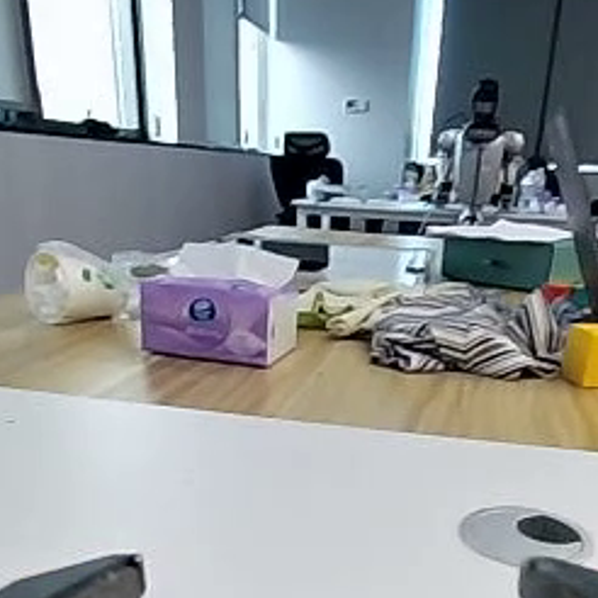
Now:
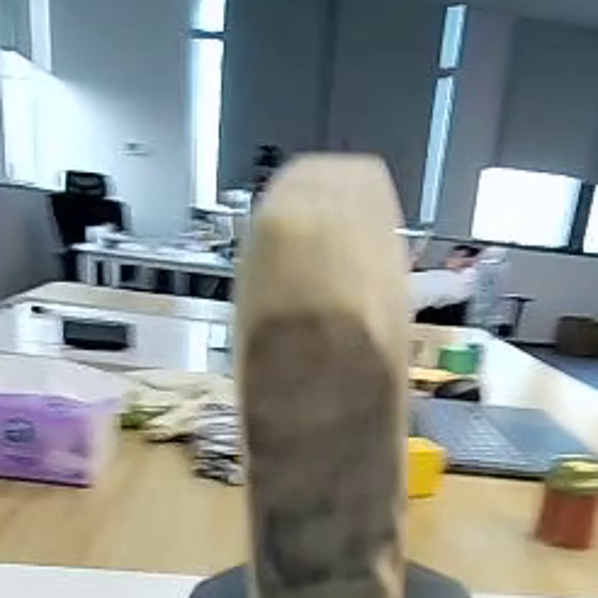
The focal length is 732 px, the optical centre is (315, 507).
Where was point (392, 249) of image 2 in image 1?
moved
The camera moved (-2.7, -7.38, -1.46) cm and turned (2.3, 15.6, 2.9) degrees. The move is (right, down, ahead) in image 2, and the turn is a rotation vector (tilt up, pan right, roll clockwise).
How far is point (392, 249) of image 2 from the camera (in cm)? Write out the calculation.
In image 1: it moved, so can't triangulate
Depth by eye ≈ 5.7 cm
